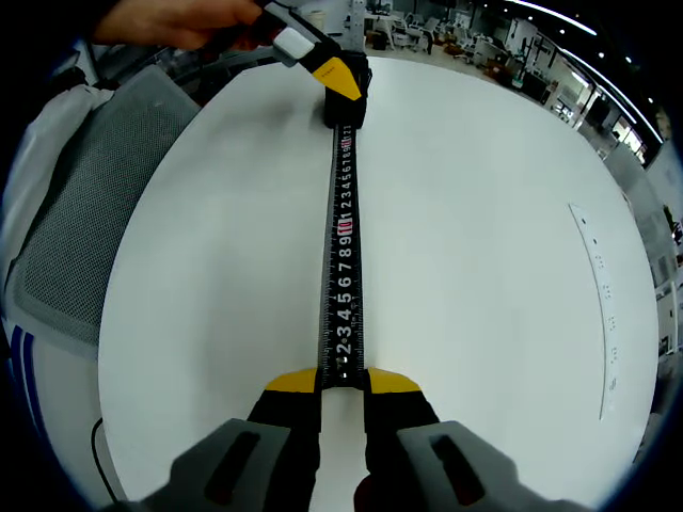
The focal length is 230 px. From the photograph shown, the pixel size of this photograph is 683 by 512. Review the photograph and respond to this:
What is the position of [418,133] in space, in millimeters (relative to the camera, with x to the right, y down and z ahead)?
(82, -147, 217)

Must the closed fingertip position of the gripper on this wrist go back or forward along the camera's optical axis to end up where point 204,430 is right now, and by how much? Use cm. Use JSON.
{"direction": "back", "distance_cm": 2.3}

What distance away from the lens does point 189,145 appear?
22.1 cm

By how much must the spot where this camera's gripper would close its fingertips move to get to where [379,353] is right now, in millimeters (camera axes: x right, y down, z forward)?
(16, -7, 4)

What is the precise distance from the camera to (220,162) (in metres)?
0.199

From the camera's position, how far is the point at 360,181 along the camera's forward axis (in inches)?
7.22

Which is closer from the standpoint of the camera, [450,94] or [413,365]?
[413,365]

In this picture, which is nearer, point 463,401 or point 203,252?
point 463,401

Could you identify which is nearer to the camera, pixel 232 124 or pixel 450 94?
pixel 232 124

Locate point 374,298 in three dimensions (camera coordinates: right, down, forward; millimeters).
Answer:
(18, 22, 144)

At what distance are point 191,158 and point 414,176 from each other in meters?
0.258

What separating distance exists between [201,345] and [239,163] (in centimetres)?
17.4

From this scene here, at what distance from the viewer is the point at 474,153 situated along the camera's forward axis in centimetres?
20.9

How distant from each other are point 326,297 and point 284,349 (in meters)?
0.043

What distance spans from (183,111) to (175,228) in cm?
29.0

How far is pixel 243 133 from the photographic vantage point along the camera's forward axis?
220 millimetres

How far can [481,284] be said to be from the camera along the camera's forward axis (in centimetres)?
14.7

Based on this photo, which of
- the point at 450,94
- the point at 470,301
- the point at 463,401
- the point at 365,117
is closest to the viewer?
the point at 463,401

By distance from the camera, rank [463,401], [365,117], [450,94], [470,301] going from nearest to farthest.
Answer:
[463,401]
[470,301]
[365,117]
[450,94]

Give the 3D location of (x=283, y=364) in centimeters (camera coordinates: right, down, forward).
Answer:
(-3.9, 6.2, 12.6)

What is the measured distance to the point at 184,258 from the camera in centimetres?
15.4

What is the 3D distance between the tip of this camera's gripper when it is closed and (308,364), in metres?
0.027

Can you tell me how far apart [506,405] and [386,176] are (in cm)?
21.3

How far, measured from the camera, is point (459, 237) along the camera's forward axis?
163mm

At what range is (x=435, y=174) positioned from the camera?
19.0cm

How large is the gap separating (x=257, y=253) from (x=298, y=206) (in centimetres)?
4.9

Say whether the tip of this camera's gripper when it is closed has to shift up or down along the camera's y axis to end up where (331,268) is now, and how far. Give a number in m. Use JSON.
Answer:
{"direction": "up", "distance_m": 0.059}
